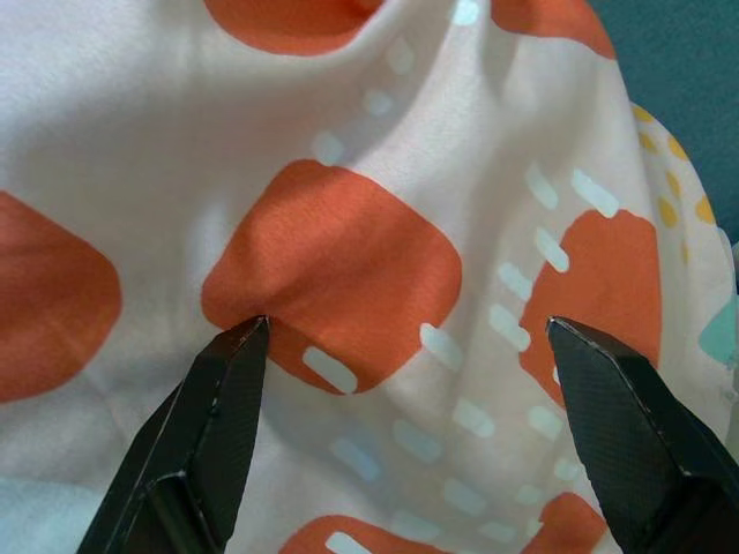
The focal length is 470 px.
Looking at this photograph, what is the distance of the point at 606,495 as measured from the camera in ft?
0.28

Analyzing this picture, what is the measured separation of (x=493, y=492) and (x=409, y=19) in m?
0.12

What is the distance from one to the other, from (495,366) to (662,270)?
0.07 meters

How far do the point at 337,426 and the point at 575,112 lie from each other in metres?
0.11

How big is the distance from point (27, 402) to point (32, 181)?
0.04 metres

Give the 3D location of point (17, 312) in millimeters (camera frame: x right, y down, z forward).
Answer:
(-68, 8, 89)

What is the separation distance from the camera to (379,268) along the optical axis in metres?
0.11

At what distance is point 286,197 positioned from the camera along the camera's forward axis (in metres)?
0.10

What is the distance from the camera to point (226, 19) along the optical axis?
0.09m

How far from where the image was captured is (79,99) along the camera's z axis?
7.5cm

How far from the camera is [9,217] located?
0.270ft

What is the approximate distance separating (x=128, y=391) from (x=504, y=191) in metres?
0.10

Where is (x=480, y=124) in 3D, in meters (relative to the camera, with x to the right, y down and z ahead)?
(0.027, -0.036, 0.113)

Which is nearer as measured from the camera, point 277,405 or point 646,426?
point 646,426

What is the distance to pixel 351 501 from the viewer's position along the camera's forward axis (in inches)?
4.78

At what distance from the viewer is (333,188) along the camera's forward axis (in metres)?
0.10

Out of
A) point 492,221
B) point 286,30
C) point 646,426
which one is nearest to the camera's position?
point 646,426

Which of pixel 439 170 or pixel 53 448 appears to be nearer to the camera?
pixel 53 448

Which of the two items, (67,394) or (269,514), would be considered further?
(269,514)

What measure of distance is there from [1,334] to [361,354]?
7.2 cm

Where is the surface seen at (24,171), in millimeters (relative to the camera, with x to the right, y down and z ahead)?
(-57, -17, 77)

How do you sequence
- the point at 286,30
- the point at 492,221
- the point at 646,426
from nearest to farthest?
the point at 646,426
the point at 286,30
the point at 492,221

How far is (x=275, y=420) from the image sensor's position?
11.0 cm
